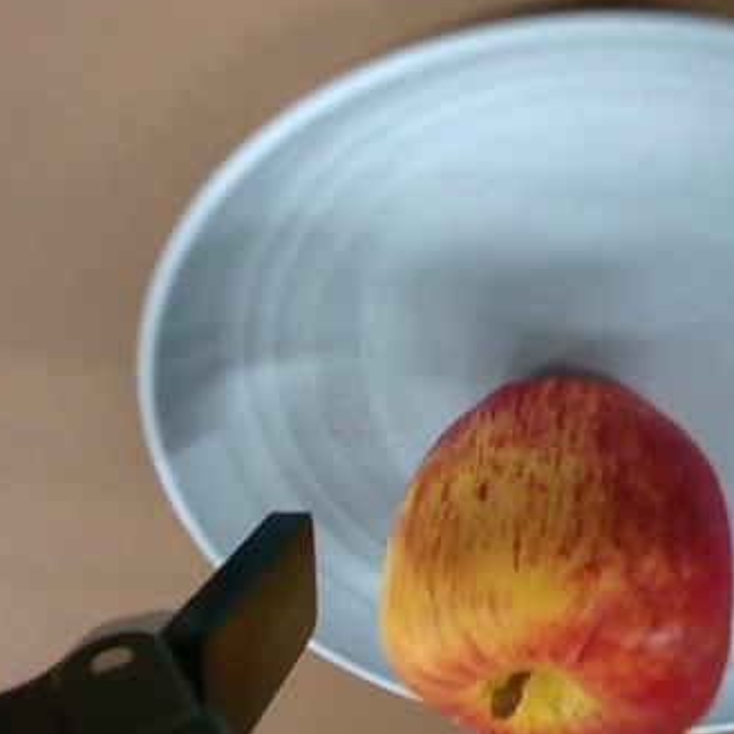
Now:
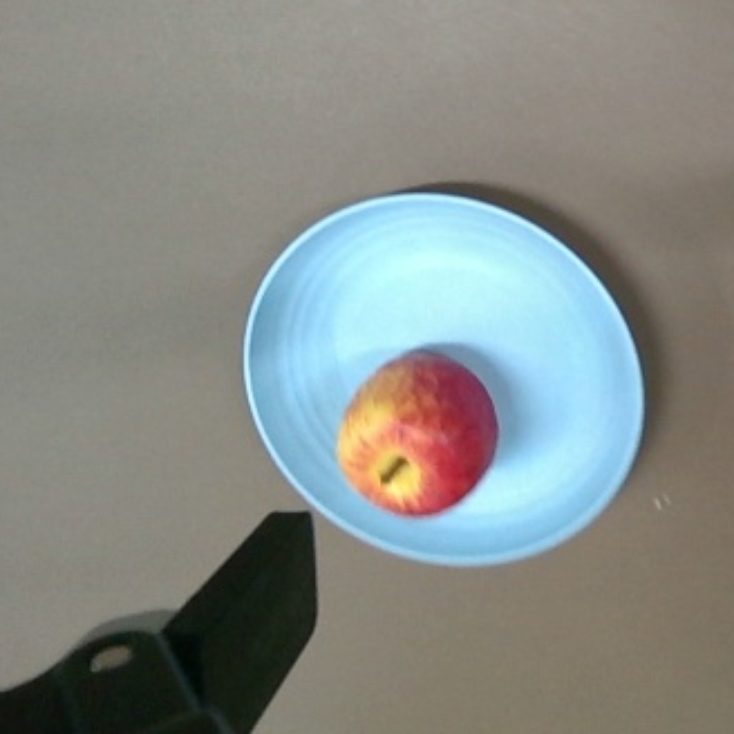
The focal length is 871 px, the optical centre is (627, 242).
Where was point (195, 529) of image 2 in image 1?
[9, 574]
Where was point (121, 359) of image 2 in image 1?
out of view
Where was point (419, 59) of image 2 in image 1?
out of view
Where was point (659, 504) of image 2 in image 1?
out of view
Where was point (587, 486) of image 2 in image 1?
out of view
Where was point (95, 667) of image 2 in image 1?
on the gripper
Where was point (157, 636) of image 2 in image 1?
on the gripper
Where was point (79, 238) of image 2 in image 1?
out of view
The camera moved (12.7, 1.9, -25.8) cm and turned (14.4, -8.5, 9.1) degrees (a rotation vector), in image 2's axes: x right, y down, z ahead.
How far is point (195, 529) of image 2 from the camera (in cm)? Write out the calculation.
Match in image 1: (9, 574)
Lens distortion: too large to triangulate
Depth by eye ~ 49.7 cm
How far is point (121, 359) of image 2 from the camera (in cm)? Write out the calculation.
Match in image 1: out of view, so can't triangulate
Depth by eye ~ 46.7 cm
